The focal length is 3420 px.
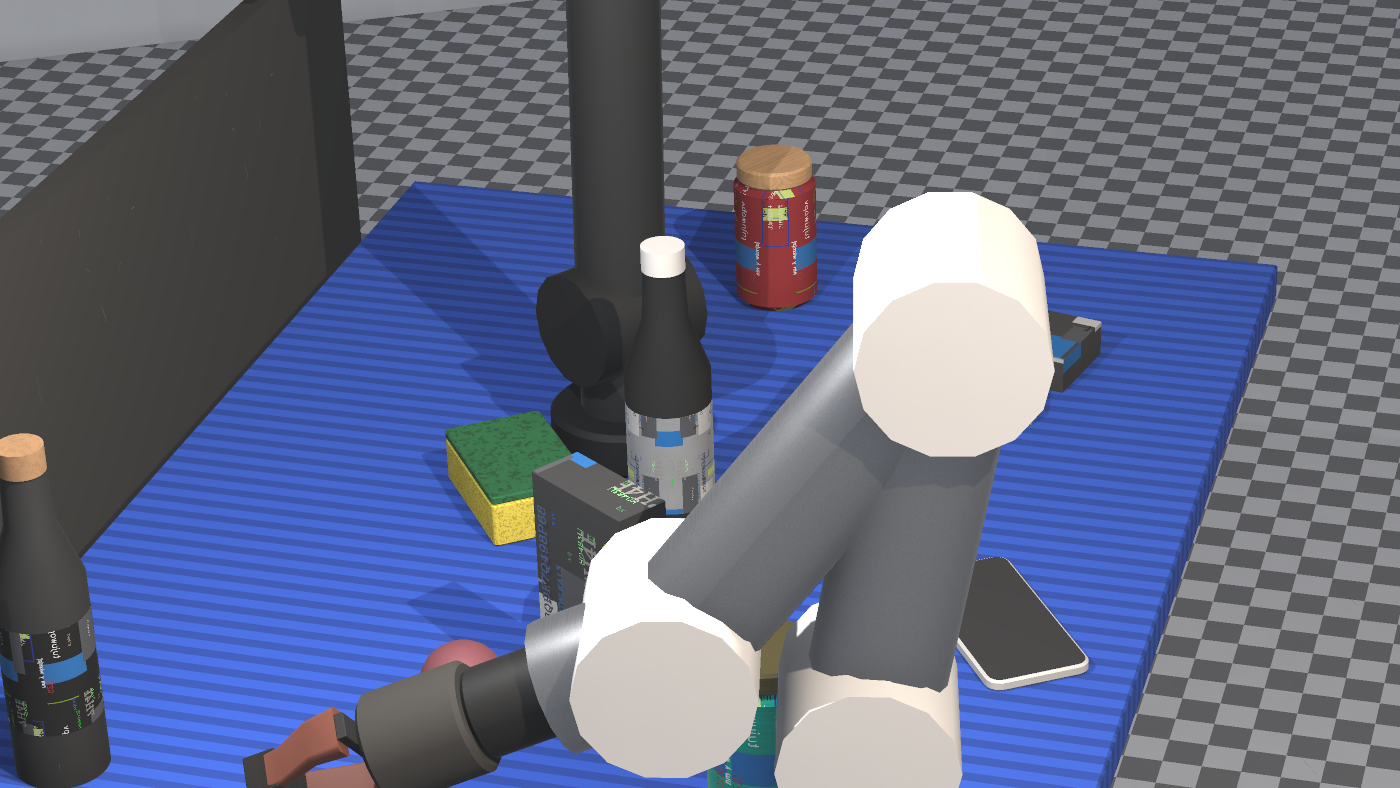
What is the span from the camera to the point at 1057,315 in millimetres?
2631

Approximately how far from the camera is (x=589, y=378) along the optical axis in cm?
245.7

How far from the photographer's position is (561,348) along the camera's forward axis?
97.43 inches

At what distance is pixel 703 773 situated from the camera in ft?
7.04

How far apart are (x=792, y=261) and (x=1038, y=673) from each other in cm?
57.1

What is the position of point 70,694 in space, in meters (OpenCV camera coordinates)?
(-0.391, 0.187, 2.126)

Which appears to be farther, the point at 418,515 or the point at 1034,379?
the point at 418,515

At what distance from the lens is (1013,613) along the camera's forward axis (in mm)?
2289

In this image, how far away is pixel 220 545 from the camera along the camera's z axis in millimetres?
2418

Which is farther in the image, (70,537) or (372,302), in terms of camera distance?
(372,302)

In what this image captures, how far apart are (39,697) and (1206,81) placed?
3660 millimetres

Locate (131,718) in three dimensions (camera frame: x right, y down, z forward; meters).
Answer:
(-0.370, 0.211, 2.224)

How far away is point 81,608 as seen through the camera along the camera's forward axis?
2113 mm

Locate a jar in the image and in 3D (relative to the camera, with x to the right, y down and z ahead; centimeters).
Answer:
(775,227), at (5.9, -13.0, 267.8)

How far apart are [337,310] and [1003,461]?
583 mm

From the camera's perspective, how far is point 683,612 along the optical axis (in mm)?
1839

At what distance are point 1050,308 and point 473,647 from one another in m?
0.71

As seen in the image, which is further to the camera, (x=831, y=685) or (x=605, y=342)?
(x=605, y=342)
